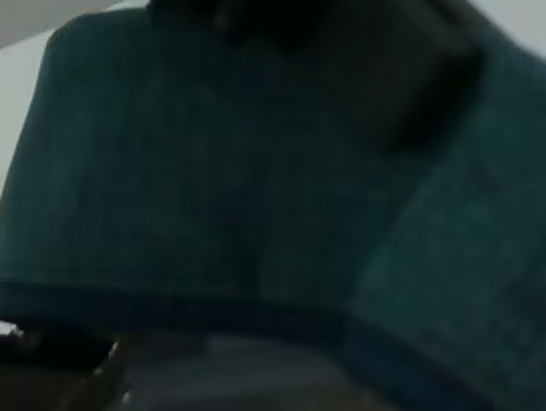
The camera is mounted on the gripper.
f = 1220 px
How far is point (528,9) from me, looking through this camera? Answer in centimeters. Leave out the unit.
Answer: 62.6
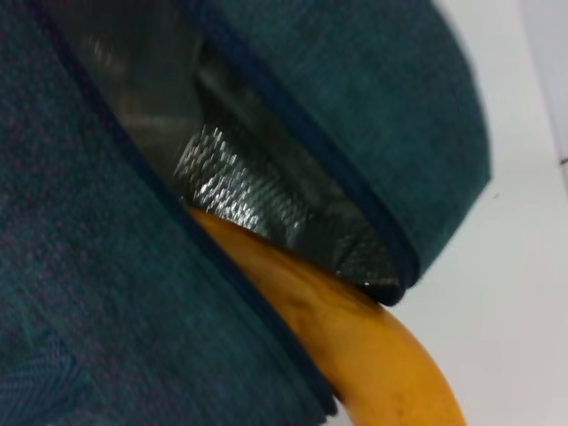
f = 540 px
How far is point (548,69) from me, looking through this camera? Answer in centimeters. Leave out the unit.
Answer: 40.6
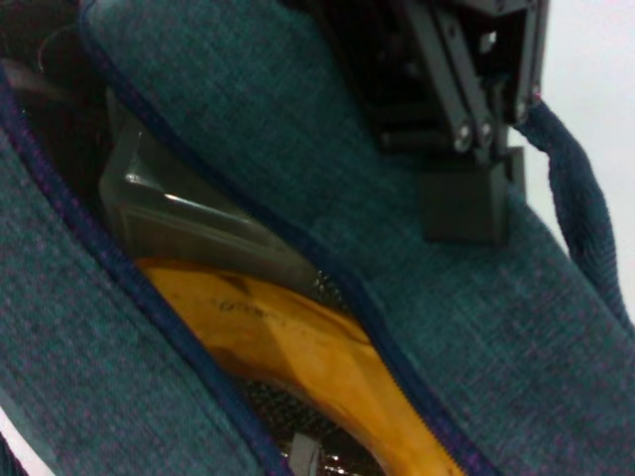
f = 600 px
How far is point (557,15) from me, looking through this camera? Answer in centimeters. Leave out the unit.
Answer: 42.6
